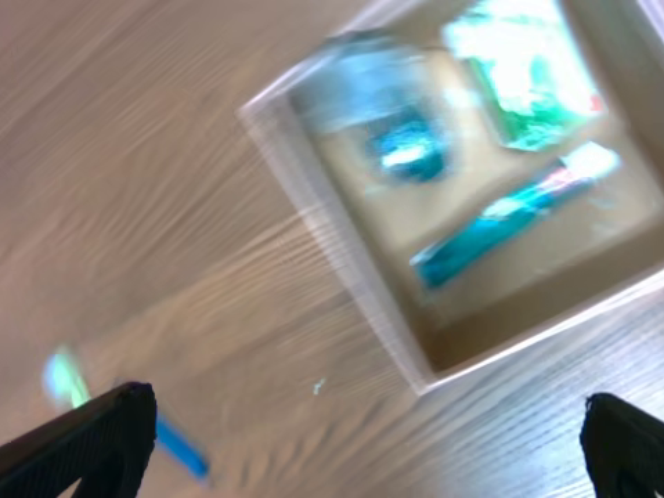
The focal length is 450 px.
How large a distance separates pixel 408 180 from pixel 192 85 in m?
0.194

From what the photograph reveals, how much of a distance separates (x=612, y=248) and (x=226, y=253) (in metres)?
0.296

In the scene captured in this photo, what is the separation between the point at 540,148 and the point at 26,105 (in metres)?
0.440

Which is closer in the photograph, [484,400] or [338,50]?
[338,50]

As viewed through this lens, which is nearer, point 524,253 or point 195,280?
point 524,253

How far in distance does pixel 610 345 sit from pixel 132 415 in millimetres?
325

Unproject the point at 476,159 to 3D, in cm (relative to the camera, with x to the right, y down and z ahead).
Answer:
(10.5, -6.4, 31.7)

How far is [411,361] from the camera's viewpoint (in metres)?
0.246

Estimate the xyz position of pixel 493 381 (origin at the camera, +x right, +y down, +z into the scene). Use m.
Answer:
(0.123, 0.101, 0.334)

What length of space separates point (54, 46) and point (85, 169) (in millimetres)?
109

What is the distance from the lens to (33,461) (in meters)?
0.066

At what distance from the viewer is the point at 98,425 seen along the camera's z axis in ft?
0.261

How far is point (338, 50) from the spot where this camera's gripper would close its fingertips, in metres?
0.201

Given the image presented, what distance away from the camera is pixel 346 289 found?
14.09 inches

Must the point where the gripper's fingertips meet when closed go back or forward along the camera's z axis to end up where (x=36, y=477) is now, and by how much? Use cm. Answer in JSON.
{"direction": "back", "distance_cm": 2.9}

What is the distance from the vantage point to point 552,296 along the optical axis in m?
0.273

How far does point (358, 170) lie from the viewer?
34.3 cm

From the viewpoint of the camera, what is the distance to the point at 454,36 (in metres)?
0.313

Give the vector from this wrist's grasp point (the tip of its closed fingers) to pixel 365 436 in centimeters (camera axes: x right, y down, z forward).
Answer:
(2.2, 12.1, 27.4)

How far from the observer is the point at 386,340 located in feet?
1.161

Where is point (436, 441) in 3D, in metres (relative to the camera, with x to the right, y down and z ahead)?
(0.084, 0.154, 0.352)

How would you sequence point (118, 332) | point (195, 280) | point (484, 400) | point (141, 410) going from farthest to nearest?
1. point (118, 332)
2. point (195, 280)
3. point (484, 400)
4. point (141, 410)

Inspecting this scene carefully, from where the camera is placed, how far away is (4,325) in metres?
0.462

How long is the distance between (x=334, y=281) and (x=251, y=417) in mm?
145

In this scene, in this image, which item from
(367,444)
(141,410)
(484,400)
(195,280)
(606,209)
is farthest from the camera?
(195,280)

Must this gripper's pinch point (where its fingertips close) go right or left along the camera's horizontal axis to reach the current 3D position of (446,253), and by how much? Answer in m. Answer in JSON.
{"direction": "right", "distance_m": 0.079}

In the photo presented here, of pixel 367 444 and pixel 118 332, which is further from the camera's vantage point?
pixel 118 332
